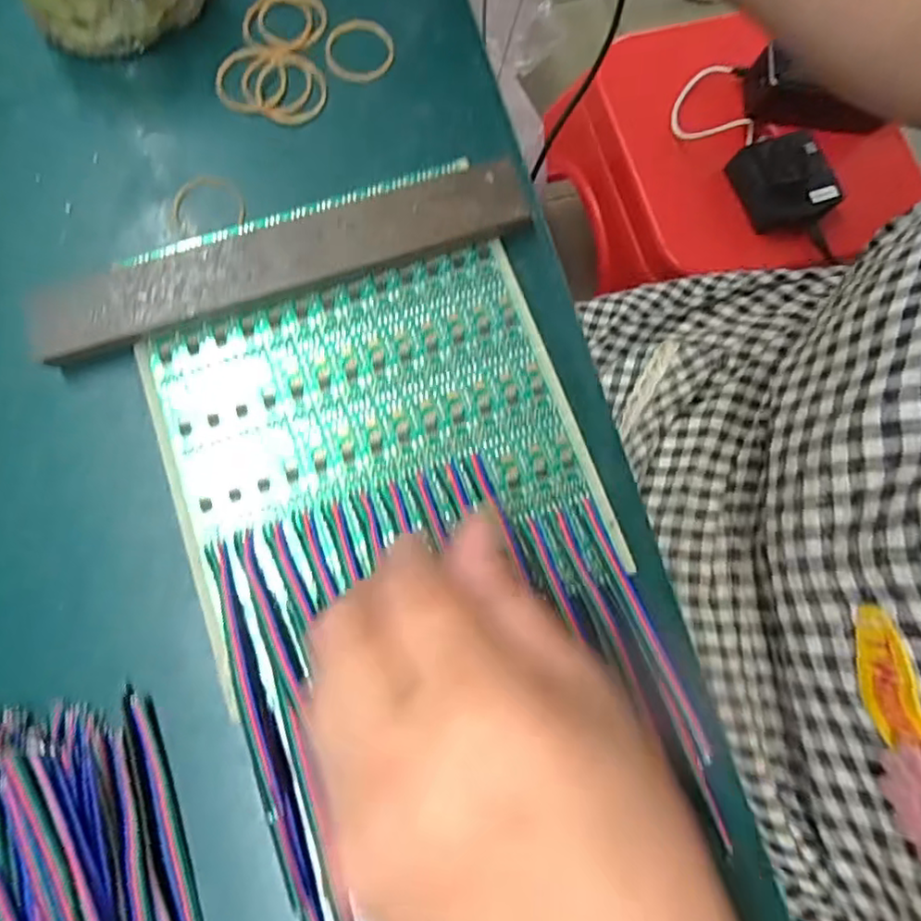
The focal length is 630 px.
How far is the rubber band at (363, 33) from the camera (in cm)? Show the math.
Opposite edges: (324, 51), (395, 51)
True span ≈ 3.4 cm
Apparent span = 395 - 324 = 71 px
Distance = focal length * true span / apparent span = 630 * 3.4 / 71 = 30.2 cm
